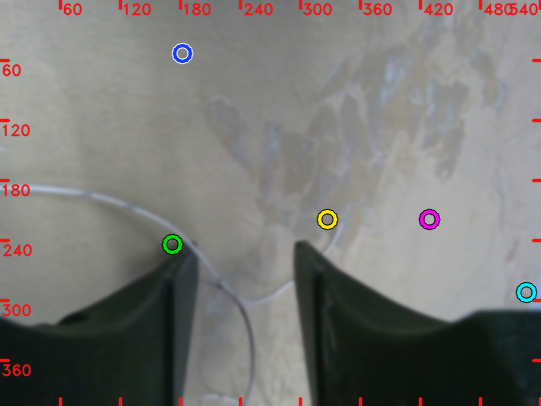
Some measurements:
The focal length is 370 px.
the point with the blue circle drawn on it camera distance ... 12.4 cm
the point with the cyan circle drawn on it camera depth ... 38.6 cm
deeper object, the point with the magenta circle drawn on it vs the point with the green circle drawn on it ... The point with the magenta circle drawn on it
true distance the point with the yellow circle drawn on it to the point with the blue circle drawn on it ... 10.7 cm
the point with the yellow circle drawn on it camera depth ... 19.0 cm
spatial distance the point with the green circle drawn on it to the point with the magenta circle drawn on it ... 17.1 cm
